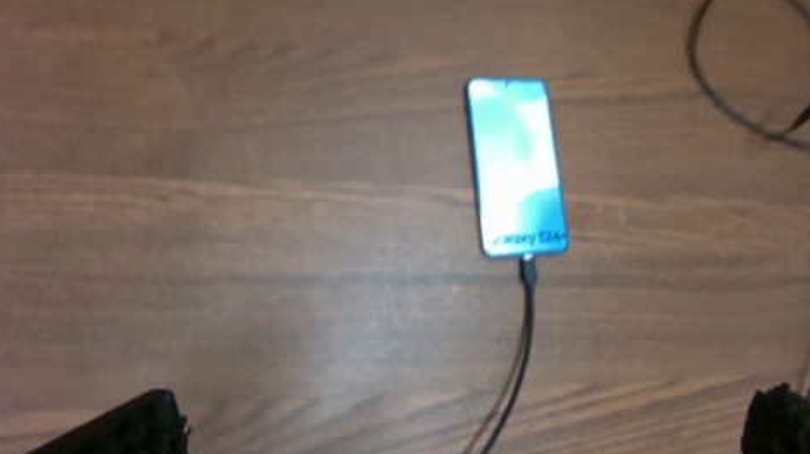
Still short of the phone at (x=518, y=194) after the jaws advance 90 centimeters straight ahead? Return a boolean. false
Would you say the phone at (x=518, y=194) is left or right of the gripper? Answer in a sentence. In this image, the phone at (x=518, y=194) sits on the gripper's right.
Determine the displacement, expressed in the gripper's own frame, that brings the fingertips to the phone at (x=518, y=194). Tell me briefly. Move 5.5 centimeters right, 11.4 centimeters down and 36.7 centimeters forward.
